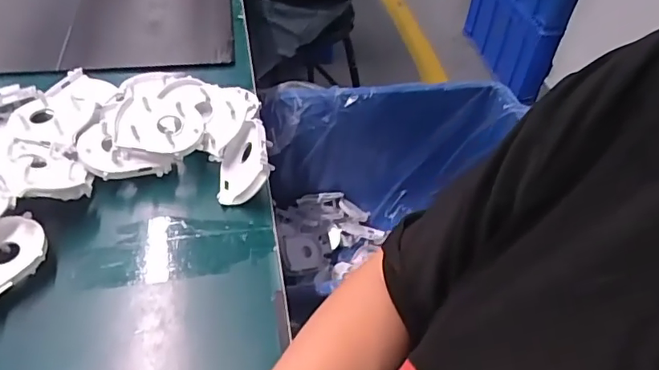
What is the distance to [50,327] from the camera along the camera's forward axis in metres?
0.409

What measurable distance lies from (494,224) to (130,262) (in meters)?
0.318

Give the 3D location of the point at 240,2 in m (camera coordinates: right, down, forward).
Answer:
(-0.130, -0.267, 0.769)

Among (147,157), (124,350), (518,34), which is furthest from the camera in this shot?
(518,34)

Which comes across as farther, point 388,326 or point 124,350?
point 124,350

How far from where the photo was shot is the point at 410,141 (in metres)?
0.953

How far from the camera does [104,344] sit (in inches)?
15.98

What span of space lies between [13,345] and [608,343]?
402 millimetres

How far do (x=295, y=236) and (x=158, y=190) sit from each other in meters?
0.433

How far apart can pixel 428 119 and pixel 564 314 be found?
73.5cm

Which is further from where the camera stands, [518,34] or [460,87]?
[518,34]

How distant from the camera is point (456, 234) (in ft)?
1.048

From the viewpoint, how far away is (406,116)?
921 mm

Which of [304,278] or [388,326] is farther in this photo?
[304,278]

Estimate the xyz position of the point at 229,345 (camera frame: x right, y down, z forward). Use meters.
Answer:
(-0.080, 0.127, 0.414)

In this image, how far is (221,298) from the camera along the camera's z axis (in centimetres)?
43.8

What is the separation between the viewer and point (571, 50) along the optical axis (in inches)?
51.98

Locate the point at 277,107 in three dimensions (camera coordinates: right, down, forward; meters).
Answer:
(-0.087, -0.129, 0.871)

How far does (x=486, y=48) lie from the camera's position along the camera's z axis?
162.0cm

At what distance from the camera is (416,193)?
40.16 inches

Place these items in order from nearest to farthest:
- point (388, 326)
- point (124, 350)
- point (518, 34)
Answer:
point (388, 326)
point (124, 350)
point (518, 34)

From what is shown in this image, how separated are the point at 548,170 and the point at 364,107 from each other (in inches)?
25.59

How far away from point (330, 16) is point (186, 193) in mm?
698
